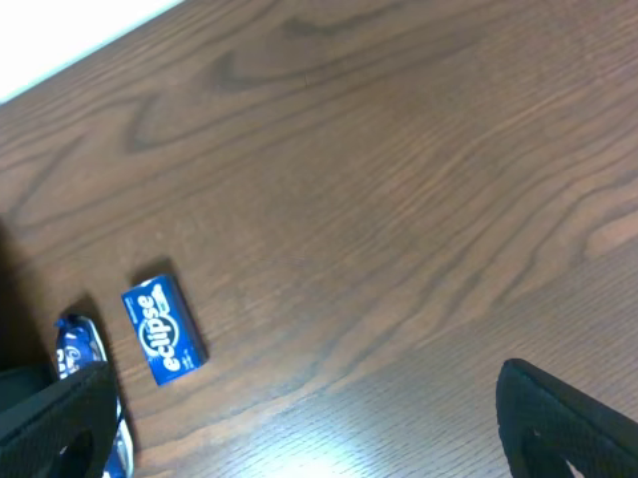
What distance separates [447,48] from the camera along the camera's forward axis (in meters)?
0.35

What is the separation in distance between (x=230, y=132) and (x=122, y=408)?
244 millimetres

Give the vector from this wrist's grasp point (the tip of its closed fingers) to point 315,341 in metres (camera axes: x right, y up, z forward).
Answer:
(0.001, -0.047, 0.245)

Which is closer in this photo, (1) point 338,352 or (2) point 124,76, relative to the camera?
(1) point 338,352

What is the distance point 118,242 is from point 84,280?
0.144ft

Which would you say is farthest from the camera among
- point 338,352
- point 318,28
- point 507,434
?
point 318,28

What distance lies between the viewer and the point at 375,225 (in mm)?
345

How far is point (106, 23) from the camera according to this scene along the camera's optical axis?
37.8cm

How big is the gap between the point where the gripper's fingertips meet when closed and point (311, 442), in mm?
269

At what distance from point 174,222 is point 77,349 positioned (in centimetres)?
12.4

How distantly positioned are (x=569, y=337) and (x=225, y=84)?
13.36 inches

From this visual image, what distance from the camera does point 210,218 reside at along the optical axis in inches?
13.89

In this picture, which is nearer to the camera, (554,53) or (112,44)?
(554,53)

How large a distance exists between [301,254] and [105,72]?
0.24 meters

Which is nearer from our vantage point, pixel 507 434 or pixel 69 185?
pixel 507 434

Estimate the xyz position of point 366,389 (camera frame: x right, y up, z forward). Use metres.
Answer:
(0.036, -0.116, 0.335)

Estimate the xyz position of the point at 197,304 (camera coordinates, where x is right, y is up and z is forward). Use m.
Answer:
(-0.099, -0.054, 0.347)

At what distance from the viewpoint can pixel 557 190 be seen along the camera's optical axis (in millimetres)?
340

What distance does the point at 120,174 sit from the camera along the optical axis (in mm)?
361

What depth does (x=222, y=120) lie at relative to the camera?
36.0 centimetres

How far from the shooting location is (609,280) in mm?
332

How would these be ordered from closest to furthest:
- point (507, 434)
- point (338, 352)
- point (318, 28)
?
point (507, 434) < point (338, 352) < point (318, 28)

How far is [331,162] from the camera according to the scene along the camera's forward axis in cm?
35.2

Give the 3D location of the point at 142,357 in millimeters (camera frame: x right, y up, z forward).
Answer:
(-144, -97, 346)

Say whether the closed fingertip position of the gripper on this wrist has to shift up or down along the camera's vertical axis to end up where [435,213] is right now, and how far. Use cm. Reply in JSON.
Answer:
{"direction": "up", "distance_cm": 5.5}

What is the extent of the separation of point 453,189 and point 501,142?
0.05m

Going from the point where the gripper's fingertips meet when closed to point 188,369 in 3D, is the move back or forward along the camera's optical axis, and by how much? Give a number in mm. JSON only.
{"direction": "forward", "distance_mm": 227}
